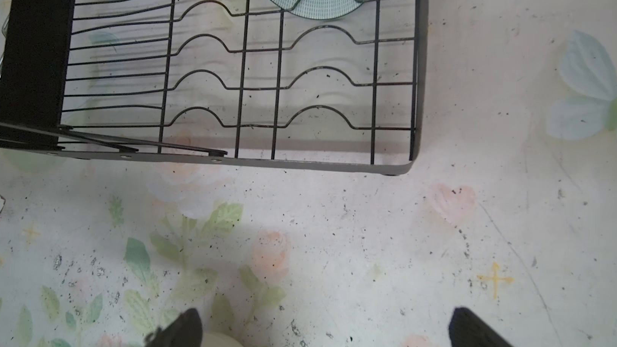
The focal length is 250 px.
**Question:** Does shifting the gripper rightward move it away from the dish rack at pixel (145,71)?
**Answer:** Yes.

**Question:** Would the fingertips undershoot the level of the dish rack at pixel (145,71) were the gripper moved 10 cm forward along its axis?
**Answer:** Yes.

